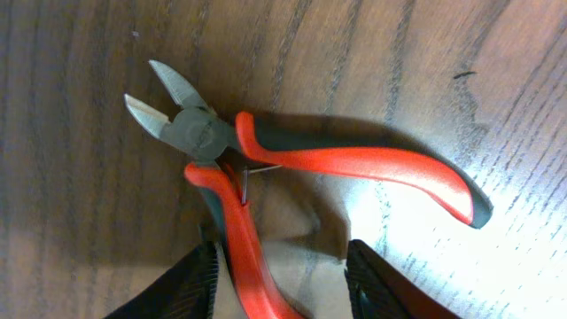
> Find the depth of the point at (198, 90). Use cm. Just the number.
8.1
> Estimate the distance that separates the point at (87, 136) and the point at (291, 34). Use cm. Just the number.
6.6
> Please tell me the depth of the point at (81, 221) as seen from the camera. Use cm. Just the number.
9.1
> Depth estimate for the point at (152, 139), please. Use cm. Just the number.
8.5
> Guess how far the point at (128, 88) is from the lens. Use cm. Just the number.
8.0
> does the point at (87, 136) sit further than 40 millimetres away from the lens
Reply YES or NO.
YES
